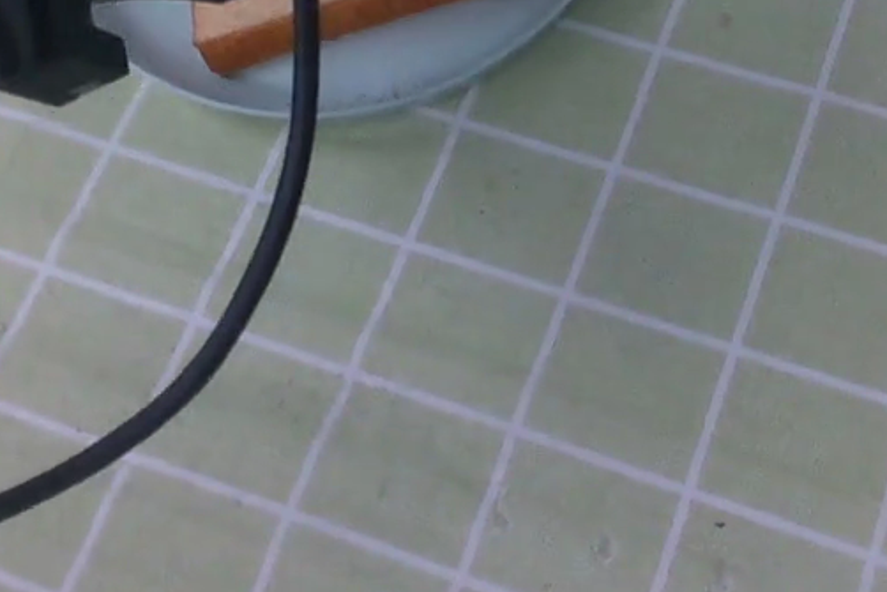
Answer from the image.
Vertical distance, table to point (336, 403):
0.0 centimetres
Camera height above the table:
41.4 centimetres
